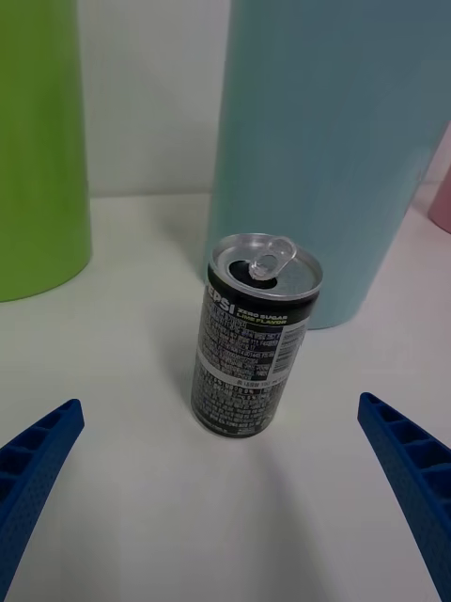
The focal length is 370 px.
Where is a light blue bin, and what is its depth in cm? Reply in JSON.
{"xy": [329, 142], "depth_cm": 21.1}
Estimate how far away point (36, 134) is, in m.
0.23
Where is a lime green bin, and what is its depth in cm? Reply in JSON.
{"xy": [38, 142], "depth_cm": 23.3}
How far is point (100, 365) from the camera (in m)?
0.24
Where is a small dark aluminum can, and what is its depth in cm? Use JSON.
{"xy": [252, 342], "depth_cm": 16.1}
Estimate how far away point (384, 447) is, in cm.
12.0
